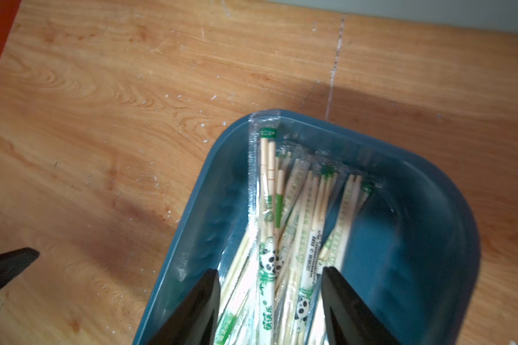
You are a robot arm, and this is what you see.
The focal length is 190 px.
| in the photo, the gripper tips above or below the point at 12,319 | above |
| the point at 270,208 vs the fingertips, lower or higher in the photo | higher |
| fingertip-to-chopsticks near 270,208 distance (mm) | 68 |
